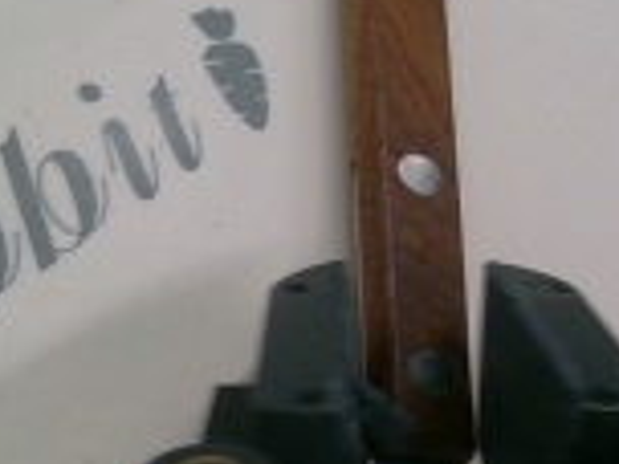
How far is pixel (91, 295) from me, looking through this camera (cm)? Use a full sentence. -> Pixel (91, 295) is at a depth of 10.8 centimetres.
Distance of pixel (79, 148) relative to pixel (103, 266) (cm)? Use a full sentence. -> The direct distance between pixel (103, 266) and pixel (79, 148) works out to 1.7 centimetres.
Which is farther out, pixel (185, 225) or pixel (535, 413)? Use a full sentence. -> Between pixel (185, 225) and pixel (535, 413), the greater distance from the camera belongs to pixel (185, 225).
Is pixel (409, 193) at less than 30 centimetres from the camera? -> yes
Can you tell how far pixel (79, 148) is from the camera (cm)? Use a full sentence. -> Seen from the camera, pixel (79, 148) lies at a depth of 11.6 centimetres.
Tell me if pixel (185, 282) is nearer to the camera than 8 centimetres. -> no
